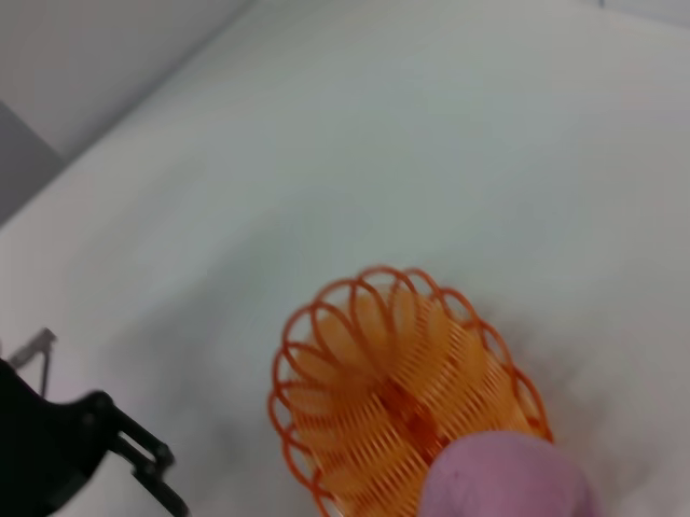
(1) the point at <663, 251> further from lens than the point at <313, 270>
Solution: No
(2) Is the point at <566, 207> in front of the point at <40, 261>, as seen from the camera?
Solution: Yes
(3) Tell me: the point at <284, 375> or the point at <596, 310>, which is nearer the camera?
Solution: point at <596, 310>
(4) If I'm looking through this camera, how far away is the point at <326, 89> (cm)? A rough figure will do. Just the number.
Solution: 60
